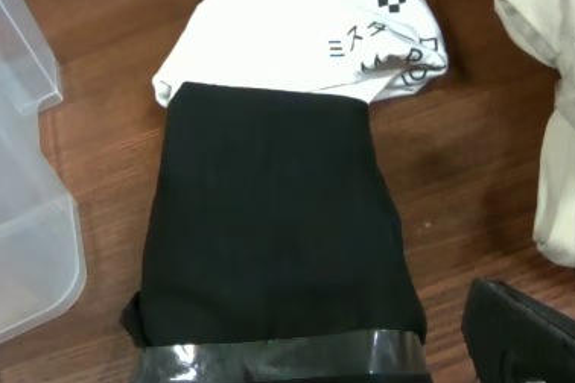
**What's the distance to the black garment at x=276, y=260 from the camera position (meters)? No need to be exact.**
approximately 0.17 m

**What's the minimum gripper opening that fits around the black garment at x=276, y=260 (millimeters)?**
approximately 91 mm

